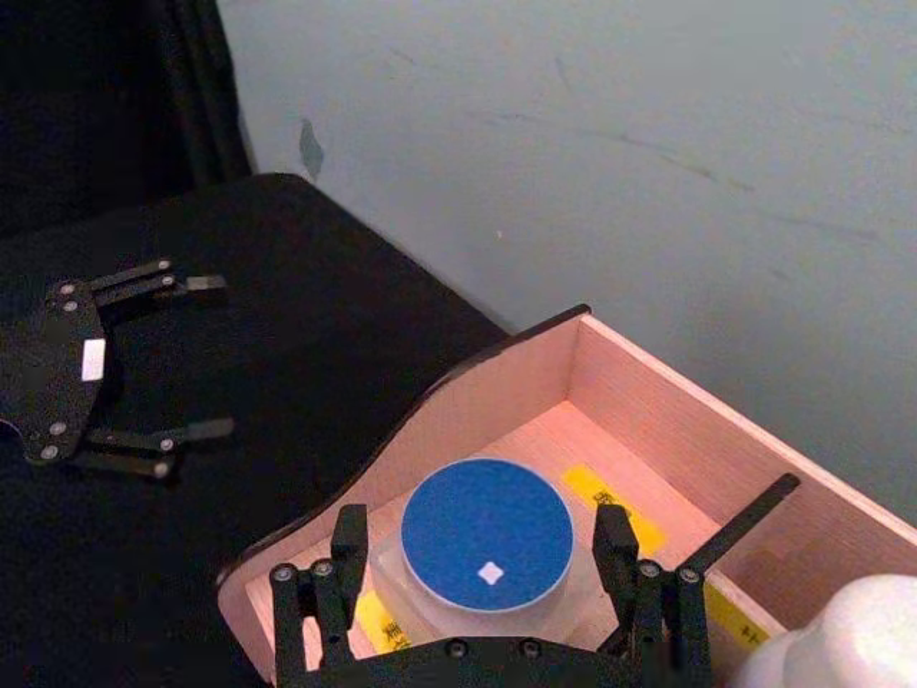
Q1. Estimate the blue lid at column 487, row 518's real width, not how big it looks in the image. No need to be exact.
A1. Somewhere near 2 in.

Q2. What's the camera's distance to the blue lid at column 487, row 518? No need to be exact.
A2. Roughly 7 in.

